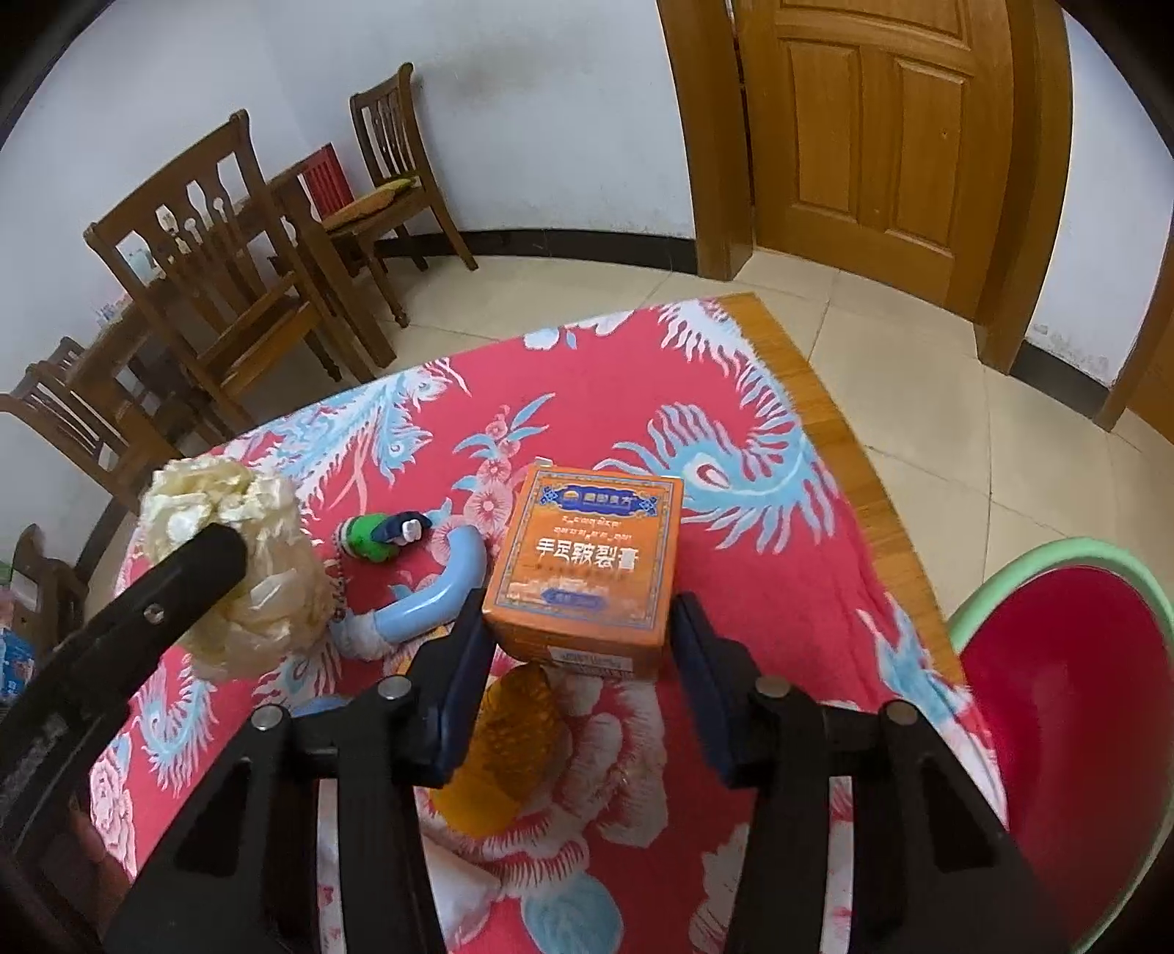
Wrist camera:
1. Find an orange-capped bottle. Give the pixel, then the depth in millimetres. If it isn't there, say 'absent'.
absent
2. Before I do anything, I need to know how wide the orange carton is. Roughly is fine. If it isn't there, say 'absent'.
around 44 mm
